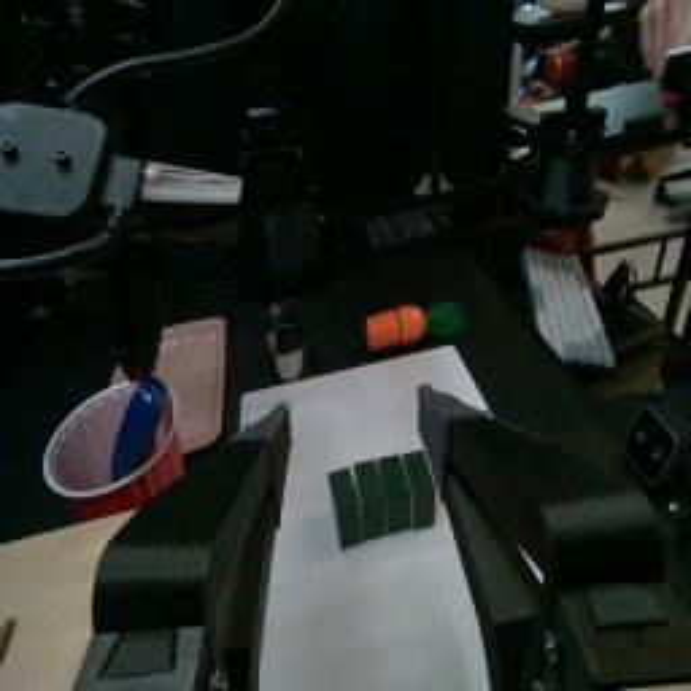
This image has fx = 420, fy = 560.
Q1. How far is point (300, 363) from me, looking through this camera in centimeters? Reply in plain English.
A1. 55.6 cm, roughly.

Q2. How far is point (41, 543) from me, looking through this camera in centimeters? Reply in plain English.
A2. 28.7 cm, roughly.

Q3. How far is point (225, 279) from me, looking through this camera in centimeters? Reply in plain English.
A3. 74.7 cm, roughly.

